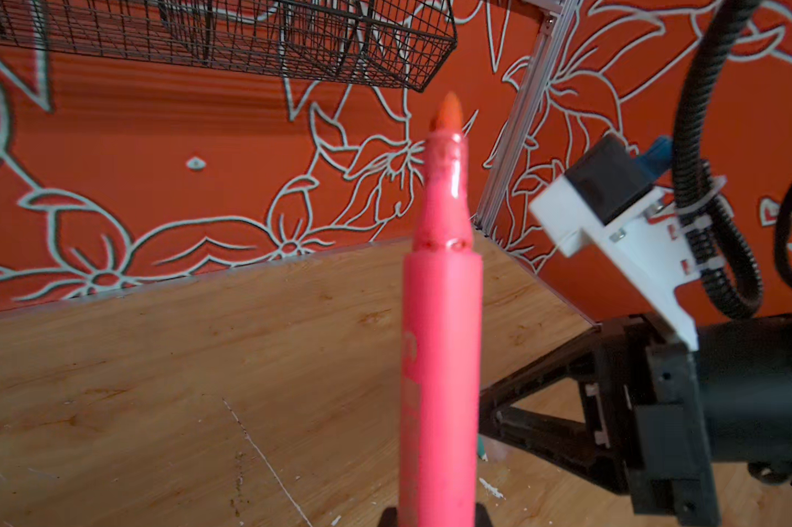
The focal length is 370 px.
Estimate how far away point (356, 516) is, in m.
0.34
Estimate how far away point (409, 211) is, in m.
0.73
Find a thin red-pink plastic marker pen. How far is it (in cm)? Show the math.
Pixel: (441, 263)
Opposite edges: (402, 374), (479, 376)
Size in pixels = sqrt((479 - 402)^2 + (376 - 374)^2) = 77 px
Real size ≈ 1.4 cm
Depth = focal length * real size / size in pixels = 370 * 1.4 / 77 = 6.7 cm
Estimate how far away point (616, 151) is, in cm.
15.9
